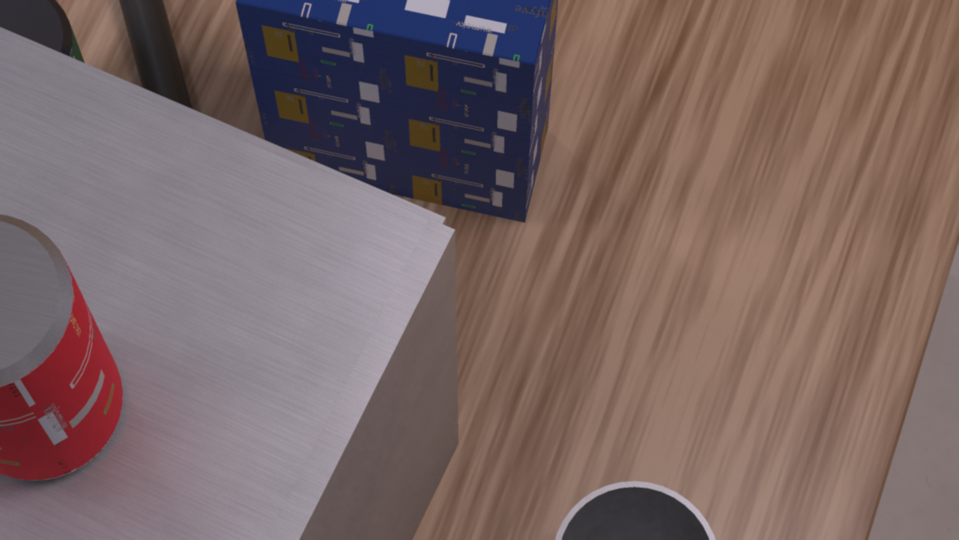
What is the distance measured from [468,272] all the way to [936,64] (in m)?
0.31

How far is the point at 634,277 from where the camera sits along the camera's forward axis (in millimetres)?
1193

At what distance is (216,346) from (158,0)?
0.43 m

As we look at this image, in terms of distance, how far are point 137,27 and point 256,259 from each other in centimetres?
39.8

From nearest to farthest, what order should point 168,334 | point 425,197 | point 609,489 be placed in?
point 168,334 < point 609,489 < point 425,197

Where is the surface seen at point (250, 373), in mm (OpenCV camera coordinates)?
(-92, 42, 847)

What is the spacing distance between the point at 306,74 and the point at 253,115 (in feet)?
0.48

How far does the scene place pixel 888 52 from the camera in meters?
1.25

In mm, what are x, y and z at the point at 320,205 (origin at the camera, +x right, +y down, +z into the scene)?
(-66, -27, 874)

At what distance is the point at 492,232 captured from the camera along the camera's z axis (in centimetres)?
120.3

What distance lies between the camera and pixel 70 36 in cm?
112.8

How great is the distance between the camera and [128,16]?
4.031 feet

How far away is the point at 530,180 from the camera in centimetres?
116.7

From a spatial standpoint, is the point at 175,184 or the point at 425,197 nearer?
the point at 175,184

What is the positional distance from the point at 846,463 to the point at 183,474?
1.487 ft

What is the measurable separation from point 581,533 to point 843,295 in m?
0.22

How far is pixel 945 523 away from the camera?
185.1cm

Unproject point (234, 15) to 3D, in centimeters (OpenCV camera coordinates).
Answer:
(-14.6, -15.2, 125.3)

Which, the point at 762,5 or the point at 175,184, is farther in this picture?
the point at 762,5

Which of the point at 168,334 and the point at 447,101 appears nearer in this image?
the point at 168,334

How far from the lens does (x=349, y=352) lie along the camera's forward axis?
851 mm

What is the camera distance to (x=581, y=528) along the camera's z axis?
3.545ft

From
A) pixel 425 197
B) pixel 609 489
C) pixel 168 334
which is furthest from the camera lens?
pixel 425 197
